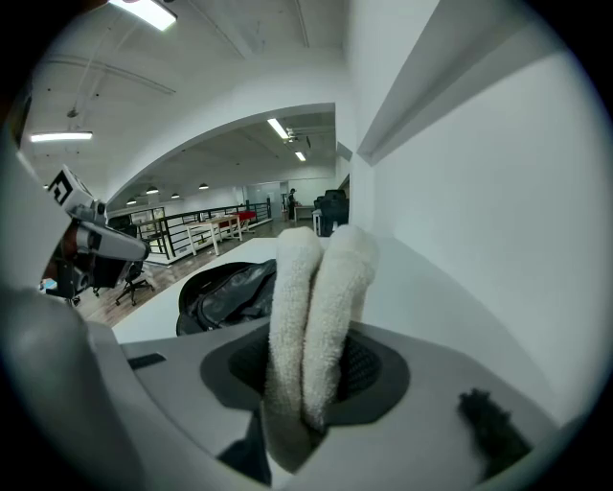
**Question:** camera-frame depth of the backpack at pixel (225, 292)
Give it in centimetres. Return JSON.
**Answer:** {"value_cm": 29.5}

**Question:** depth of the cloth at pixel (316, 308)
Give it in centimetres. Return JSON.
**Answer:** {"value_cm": 7.2}

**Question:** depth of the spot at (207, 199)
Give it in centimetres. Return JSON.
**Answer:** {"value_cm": 471.0}

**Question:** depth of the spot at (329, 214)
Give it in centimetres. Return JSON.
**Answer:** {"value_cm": 230.1}

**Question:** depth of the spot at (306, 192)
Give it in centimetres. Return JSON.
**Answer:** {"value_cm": 552.2}

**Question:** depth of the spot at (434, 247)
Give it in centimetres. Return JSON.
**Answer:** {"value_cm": 49.4}

